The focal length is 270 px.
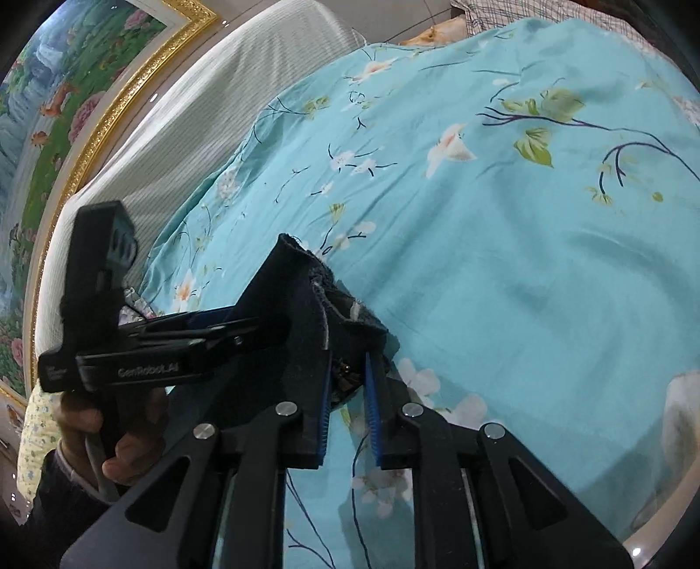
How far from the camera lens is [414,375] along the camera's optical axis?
10.7 centimetres

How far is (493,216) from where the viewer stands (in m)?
0.113

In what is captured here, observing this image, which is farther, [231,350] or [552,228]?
[231,350]

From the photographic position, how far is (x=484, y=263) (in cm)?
10.8

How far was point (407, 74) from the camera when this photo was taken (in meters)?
0.280

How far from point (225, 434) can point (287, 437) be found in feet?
0.065

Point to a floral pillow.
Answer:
(131,306)

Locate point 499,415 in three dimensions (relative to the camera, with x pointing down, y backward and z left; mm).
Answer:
(45, -77, -54)

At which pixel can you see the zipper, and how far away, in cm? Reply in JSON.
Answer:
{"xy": [345, 376], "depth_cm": 11.9}

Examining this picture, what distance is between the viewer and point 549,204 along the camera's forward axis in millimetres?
95

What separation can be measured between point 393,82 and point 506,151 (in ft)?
0.940

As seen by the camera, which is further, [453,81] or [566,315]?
[453,81]

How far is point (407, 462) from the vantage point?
6.4cm

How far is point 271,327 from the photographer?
148 millimetres

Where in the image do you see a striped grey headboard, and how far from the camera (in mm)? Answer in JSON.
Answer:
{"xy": [197, 109], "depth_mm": 440}

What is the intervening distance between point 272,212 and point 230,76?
1.508ft

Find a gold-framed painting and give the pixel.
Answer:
[65, 88]

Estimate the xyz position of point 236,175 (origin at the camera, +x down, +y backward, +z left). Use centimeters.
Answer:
(-23.0, -47.9, 22.7)

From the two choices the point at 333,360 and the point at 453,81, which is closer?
the point at 333,360

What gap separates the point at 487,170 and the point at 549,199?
0.040m

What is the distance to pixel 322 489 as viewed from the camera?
0.104 metres
